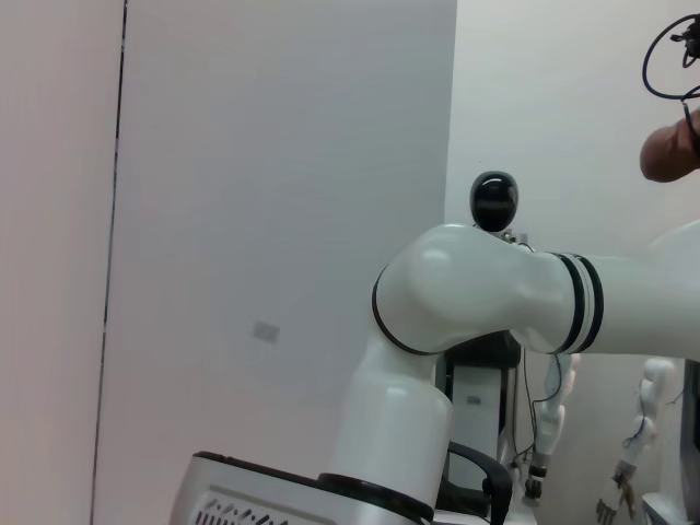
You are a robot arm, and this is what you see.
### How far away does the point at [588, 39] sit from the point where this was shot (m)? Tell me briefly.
Depth: 2.63m.

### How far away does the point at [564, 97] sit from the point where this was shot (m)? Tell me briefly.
Depth: 2.65m.

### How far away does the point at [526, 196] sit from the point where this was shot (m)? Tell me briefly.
Depth: 2.68m.

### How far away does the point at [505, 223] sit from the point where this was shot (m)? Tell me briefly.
Depth: 2.19m.

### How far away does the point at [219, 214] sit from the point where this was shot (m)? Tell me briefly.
Depth: 0.80m.

